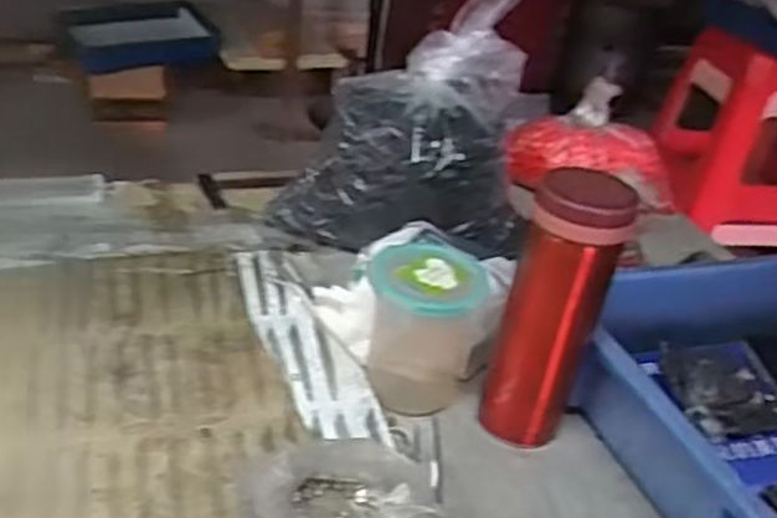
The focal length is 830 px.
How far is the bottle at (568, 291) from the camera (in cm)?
55.9
